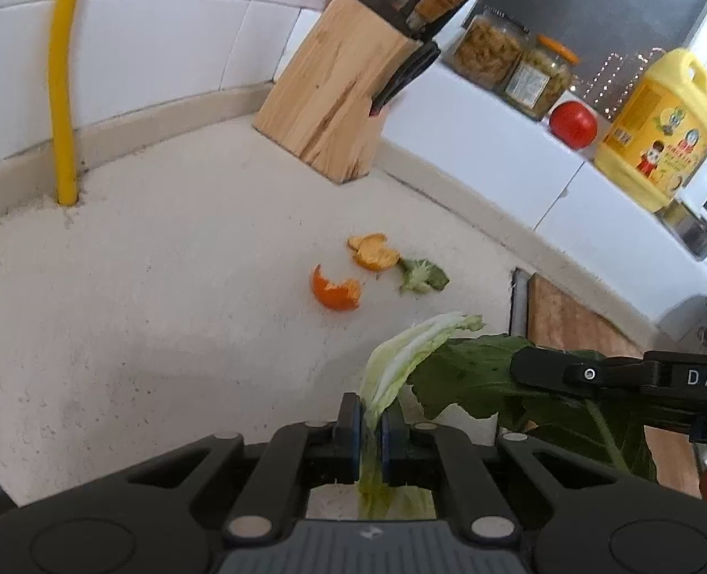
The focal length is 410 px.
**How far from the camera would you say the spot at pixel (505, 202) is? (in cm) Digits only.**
55.2

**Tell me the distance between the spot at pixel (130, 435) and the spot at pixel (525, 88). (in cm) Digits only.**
58.4

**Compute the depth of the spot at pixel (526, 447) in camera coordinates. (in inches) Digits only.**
3.3

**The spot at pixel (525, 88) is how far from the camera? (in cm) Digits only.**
48.8

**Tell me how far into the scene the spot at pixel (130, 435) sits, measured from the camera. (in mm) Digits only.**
196

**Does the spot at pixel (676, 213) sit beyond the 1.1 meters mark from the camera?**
no

